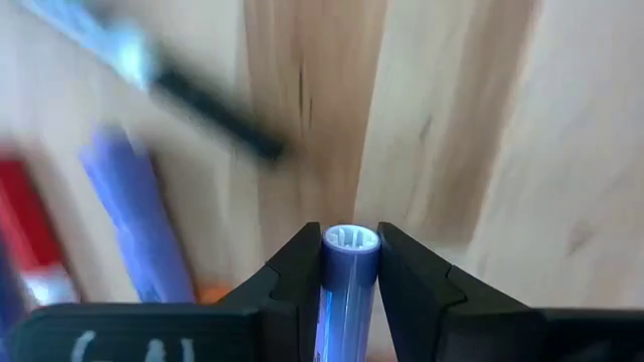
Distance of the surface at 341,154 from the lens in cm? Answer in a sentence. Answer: The z-distance from the camera to the surface at 341,154 is 11.1 cm.
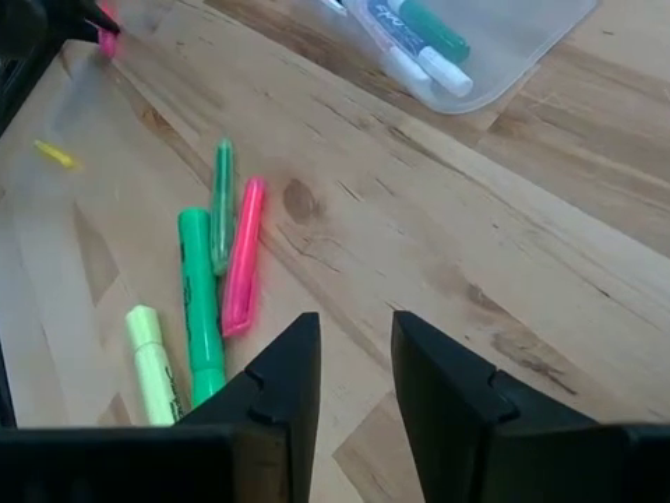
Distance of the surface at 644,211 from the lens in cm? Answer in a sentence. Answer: The z-distance from the camera to the surface at 644,211 is 15.2 cm.
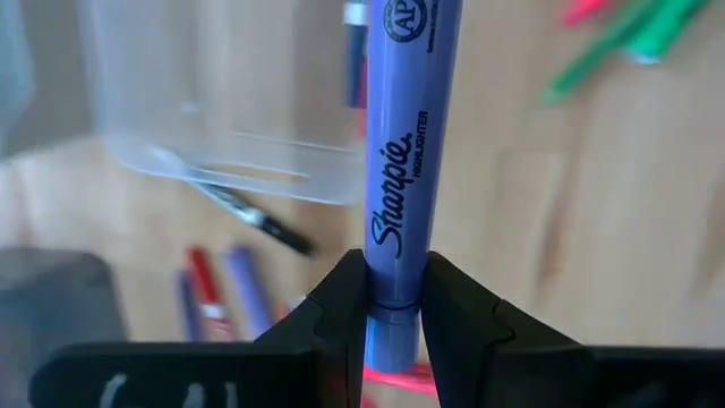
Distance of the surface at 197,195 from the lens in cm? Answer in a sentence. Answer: The z-distance from the camera to the surface at 197,195 is 27.2 cm.
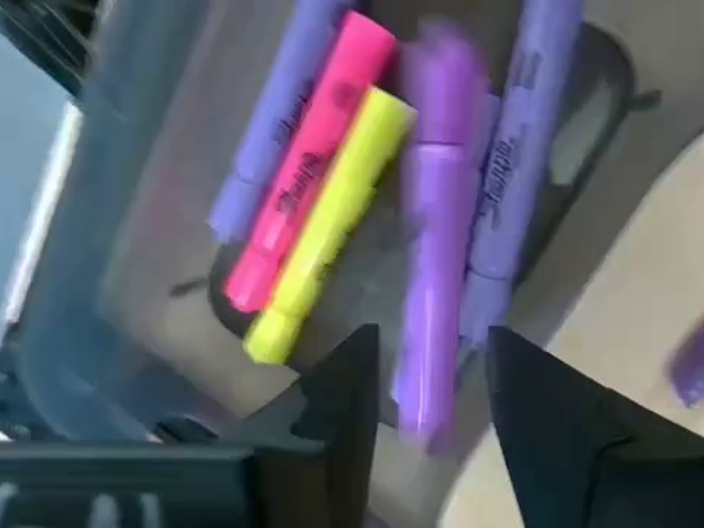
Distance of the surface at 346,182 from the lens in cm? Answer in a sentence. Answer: The z-distance from the camera to the surface at 346,182 is 17.4 cm.
